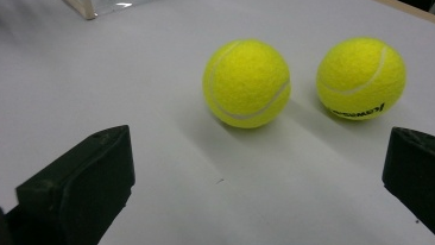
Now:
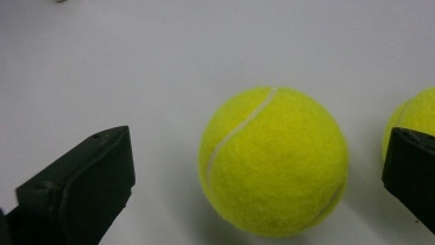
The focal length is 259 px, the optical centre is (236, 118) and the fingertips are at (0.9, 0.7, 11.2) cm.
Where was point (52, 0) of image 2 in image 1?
[83, 19]
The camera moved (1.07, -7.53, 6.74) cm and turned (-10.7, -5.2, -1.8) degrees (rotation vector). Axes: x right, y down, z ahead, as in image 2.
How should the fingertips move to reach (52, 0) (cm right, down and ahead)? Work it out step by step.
In image 1: (83, 19)
Lens distortion: small
With the camera's turn undone = (83, 19) rotated by (10.7, 5.2, 1.8) degrees = (105, -39)
Parallax in x = 105 − 52 = 53 px
Pixels from centre = 105 − 236 = -131 px
Depth = (focal length × move right − pixels from centre × move ahead) ÷ parallax = (259 × 1.07 − (-131) × 6.74) ÷ 53 = (277.13 − (-882.94)) ÷ 53 = 1160.07 ÷ 53 = 21.9 cm
Right of the camera = (x − centre x) × depth ÷ focal length = (52 − 236) × 21.9 ÷ 259 = -15.6 cm
Down from the camera = (y − centre y) × depth ÷ focal length = (0 − 118) × 21.9 ÷ 259 = -10.0 cm
Offset = (right, down, depth) − fingertips = (-15.6, -10.0, 21.9) − (0.9, 0.7, 11.2) = (-16.5, -10.7, 10.7) cm
If I closed now, would that point be between the fingertips? no
